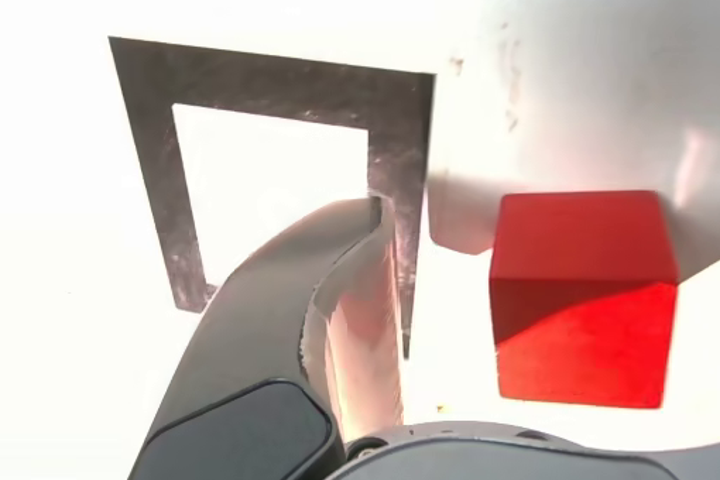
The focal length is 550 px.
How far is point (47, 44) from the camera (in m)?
0.17
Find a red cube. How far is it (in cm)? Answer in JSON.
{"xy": [582, 270], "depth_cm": 11.7}
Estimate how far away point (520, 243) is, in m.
0.13
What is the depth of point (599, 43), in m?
0.13
